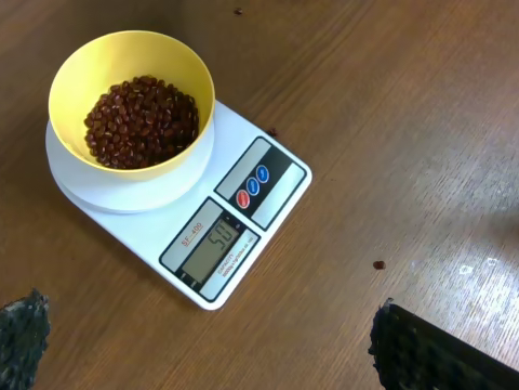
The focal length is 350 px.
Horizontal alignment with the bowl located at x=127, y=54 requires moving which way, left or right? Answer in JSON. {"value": "left"}
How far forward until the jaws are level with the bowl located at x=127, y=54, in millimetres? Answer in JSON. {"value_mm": 237}
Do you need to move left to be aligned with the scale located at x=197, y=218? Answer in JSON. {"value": true}
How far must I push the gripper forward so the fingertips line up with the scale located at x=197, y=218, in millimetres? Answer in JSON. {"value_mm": 182}
